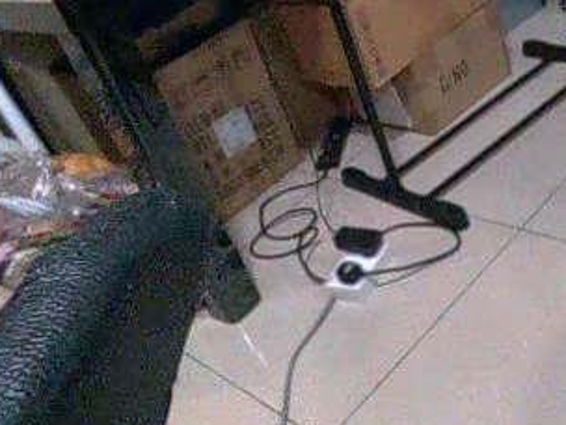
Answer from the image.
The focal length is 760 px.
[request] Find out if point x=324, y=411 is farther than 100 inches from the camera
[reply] No.
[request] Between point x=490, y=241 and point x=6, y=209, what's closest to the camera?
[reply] Point x=6, y=209.
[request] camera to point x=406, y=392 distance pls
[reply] About 45.4 inches.
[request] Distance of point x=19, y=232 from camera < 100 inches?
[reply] Yes.
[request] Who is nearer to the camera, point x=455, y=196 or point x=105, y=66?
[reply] Point x=105, y=66.
